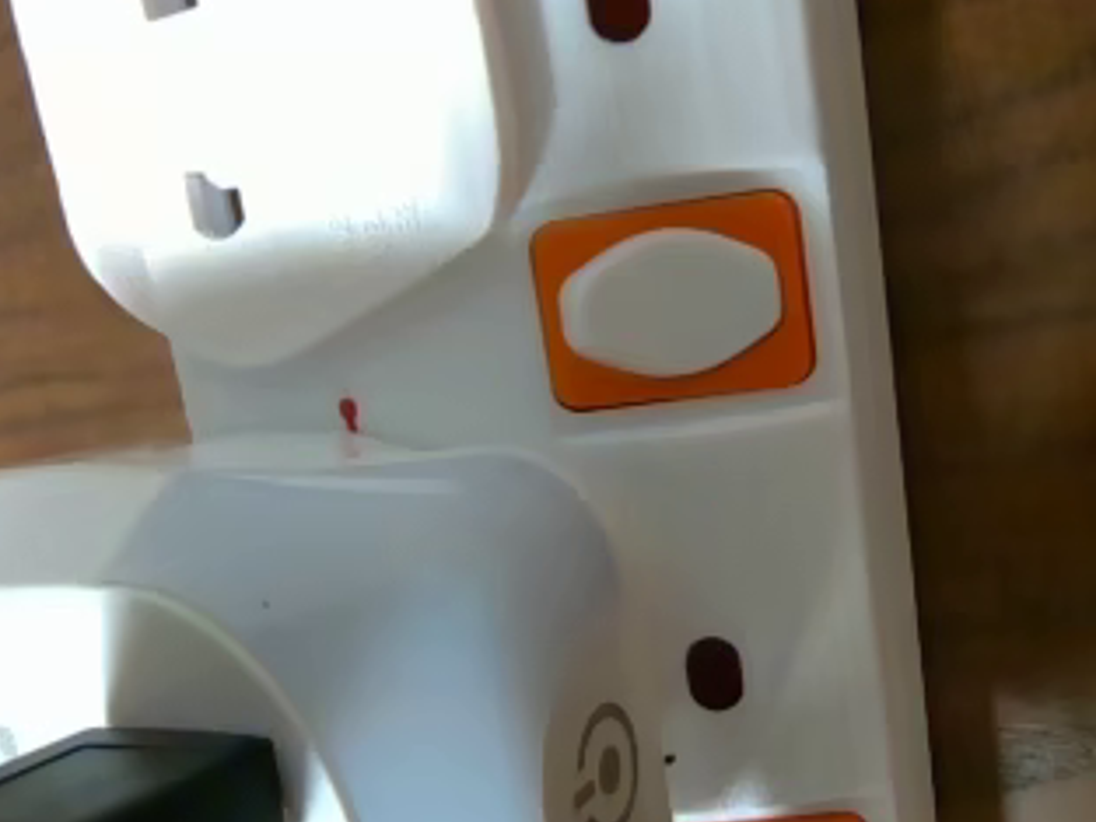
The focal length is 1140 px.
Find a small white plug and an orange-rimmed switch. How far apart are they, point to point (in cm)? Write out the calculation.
Small white plug: pixel (271, 103), depth ≈ 9.4 cm
Orange-rimmed switch: pixel (674, 288), depth ≈ 9.1 cm
Offset across the image ≈ 3.7 cm
Depth offset = 9.4 - 9.1 = 0.3 cm
Total distance = √(offset across the image² + depth offset²) = √(3.7² + 0.3²) = 3.7 cm
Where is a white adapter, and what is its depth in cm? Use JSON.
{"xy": [302, 592], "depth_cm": 7.3}
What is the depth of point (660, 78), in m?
0.09
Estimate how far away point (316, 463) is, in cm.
8.5
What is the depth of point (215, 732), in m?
0.07
